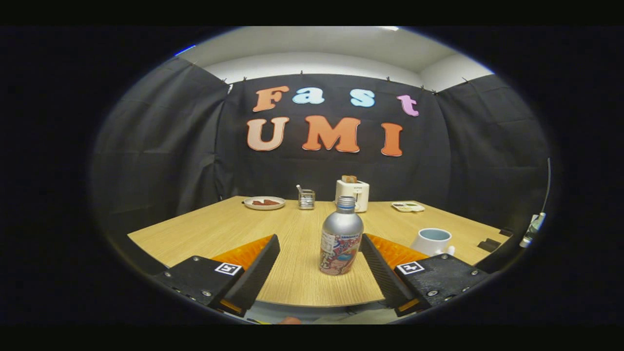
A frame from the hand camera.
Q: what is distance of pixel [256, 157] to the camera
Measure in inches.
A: Somewhere near 35.3 in.
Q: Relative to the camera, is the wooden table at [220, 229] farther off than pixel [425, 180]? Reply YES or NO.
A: NO
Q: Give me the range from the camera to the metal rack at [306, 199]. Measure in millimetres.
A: Maybe 679 mm.
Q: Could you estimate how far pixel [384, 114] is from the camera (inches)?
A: Approximately 31.5 in.
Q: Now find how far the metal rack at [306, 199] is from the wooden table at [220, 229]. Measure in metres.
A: 0.384 m
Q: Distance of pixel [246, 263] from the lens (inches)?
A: Maybe 3.5 in.
